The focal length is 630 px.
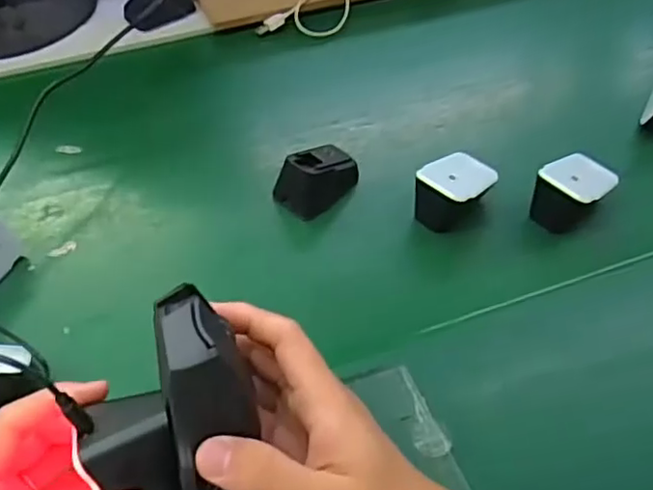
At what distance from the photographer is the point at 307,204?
1.617ft

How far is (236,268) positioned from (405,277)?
131mm

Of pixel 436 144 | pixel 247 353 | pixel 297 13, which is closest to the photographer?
pixel 247 353

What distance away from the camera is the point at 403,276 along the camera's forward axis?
491mm

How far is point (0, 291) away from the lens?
0.44m

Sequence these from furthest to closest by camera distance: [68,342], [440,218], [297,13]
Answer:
1. [297,13]
2. [440,218]
3. [68,342]

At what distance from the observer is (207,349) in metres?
0.25

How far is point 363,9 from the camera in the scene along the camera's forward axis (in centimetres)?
67.2

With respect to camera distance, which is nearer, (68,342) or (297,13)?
(68,342)

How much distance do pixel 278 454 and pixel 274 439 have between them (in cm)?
6.9

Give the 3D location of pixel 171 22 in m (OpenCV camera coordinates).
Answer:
(-0.159, -0.227, 0.633)

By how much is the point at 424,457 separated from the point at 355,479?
0.12 m

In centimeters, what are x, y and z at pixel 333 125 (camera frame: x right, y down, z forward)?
(0.6, -10.8, 56.8)

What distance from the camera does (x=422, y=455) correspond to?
372mm

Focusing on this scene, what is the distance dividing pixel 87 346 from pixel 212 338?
0.670 ft

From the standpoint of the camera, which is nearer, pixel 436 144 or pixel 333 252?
pixel 333 252

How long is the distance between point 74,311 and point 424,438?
254 mm

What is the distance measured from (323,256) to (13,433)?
0.27 m

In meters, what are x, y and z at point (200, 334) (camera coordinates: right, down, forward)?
(-0.051, 0.036, 0.252)

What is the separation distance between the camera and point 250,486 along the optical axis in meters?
0.26

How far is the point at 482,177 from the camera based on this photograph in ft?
1.64

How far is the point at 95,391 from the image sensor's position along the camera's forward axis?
290 millimetres

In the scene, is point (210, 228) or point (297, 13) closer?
point (210, 228)
